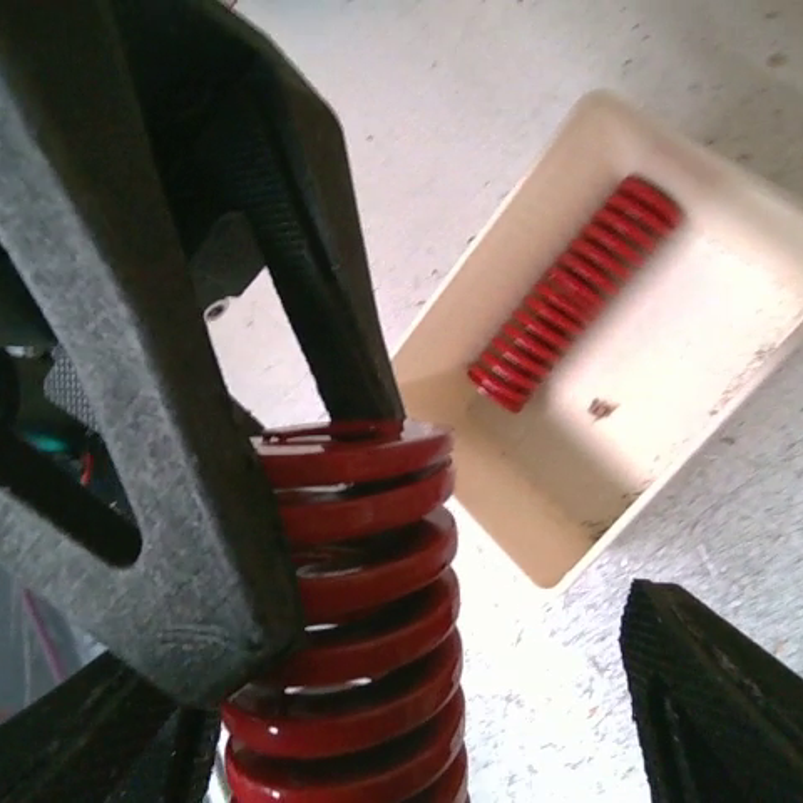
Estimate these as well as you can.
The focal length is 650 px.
| measured depth of the large red spring at pixel 357,720 | 8 centimeters |
| width (the small red spring at pixel 639,216) | 3 centimeters |
| the small red spring at pixel 639,216 end-to-end length | 11 centimeters |
| the small red spring at pixel 639,216 distance to camera | 25 centimeters |
